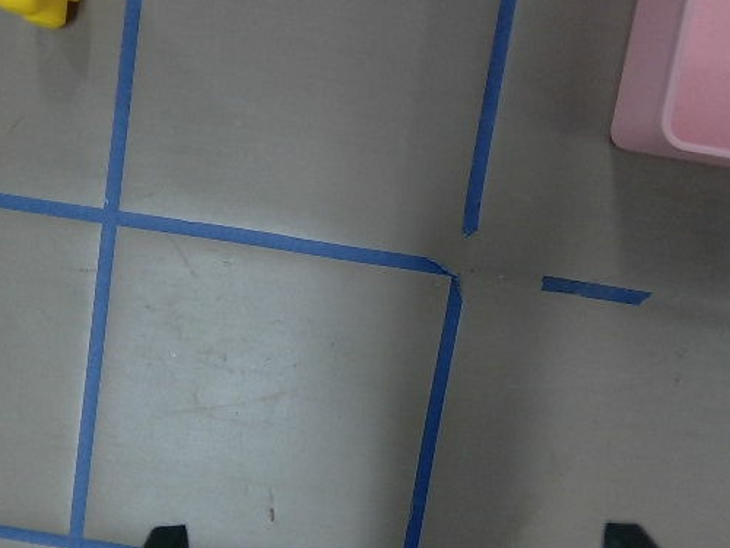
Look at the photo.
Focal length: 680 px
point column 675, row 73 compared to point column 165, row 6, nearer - point column 675, row 73
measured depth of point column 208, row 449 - 474 mm
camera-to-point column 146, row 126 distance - 449 mm
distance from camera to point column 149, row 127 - 449 mm
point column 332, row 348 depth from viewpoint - 467 mm
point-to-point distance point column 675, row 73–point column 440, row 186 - 156 mm
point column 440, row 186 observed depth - 455 mm
